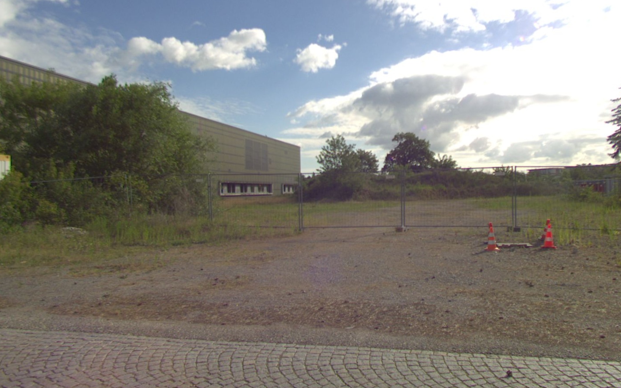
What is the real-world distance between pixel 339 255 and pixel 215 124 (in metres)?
50.4

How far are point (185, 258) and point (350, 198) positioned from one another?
4262cm

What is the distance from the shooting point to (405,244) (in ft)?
36.9

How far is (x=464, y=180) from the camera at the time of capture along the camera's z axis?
2613 inches

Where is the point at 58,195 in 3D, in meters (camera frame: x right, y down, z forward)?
(-8.80, 0.06, 16.39)

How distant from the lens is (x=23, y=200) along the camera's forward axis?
55.0 feet

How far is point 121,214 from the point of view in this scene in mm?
16937

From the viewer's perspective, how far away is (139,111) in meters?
20.6

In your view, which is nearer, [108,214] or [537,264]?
[537,264]

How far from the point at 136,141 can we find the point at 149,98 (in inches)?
78.2

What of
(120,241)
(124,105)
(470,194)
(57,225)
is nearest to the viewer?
(120,241)

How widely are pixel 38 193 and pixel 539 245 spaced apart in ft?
53.1

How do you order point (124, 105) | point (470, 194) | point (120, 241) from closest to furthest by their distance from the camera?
point (120, 241)
point (124, 105)
point (470, 194)

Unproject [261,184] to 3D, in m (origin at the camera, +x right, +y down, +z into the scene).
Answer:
(-7.60, -1.60, 71.45)

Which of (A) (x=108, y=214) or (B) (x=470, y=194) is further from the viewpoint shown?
(B) (x=470, y=194)

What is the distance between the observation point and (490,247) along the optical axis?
9596mm

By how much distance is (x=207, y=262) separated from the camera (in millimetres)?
9557

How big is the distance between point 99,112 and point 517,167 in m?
16.6

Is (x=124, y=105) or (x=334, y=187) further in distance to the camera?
(x=334, y=187)

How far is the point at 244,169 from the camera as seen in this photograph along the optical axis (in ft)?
215

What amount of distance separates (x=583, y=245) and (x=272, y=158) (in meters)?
68.1

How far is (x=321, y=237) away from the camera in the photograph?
44.4 feet

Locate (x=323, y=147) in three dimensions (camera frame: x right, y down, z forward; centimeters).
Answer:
(164, -558, 5430)
